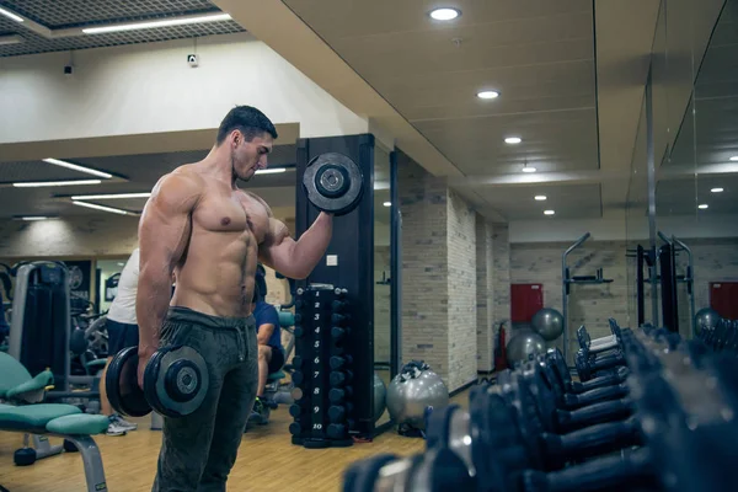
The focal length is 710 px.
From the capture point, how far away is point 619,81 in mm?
4555

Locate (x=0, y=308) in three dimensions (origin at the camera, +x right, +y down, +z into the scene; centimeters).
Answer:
(-321, 54, 618)

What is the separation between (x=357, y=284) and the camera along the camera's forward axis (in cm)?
515

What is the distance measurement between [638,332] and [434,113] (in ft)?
11.9

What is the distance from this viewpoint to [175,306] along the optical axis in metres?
2.05

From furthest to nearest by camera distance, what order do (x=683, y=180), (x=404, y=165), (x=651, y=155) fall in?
(x=404, y=165) → (x=651, y=155) → (x=683, y=180)

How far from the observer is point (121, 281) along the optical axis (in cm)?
513

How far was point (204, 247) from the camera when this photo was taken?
2.10 m

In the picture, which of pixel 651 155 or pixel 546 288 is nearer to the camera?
pixel 651 155

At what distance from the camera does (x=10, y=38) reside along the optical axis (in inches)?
214

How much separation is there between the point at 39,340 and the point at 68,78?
2167mm

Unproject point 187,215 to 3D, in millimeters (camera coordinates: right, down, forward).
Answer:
(-532, -88, 2080)

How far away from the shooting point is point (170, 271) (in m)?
2.00

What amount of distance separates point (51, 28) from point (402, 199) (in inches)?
150

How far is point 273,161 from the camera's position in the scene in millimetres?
8289

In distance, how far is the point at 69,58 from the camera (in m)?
5.74

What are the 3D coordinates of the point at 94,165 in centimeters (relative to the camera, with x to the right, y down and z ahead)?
(-314, -92, 810)

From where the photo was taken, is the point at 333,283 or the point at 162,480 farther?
the point at 333,283

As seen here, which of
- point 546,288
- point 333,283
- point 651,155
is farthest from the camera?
point 546,288

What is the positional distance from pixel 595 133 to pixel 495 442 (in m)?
5.75

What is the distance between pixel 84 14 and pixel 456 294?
4.82 m

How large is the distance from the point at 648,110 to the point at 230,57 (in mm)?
3016

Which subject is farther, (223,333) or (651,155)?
(651,155)
